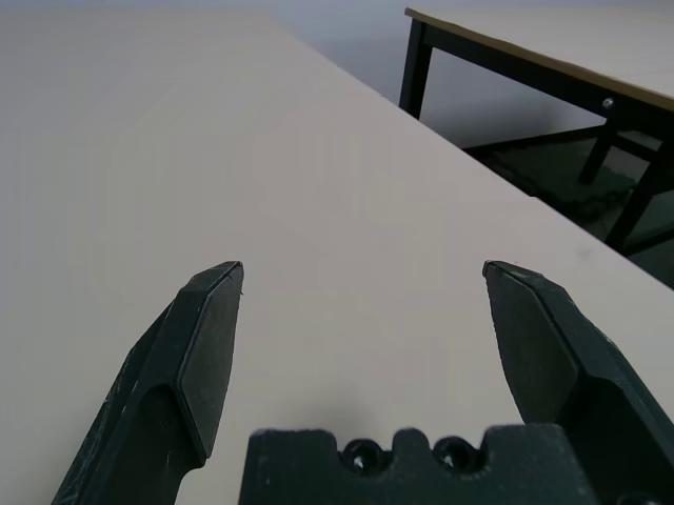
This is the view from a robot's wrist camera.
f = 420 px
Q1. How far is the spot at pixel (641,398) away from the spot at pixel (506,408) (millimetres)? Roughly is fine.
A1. 130

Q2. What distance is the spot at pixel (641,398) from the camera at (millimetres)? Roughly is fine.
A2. 70

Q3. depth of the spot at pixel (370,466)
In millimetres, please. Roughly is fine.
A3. 61

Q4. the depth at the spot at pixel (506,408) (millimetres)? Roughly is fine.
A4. 188

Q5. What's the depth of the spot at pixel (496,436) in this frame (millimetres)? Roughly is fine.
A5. 62

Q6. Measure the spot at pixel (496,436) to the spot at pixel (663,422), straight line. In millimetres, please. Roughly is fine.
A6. 30

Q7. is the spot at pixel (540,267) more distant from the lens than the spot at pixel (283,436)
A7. Yes

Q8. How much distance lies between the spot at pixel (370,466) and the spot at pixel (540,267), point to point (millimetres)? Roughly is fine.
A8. 247

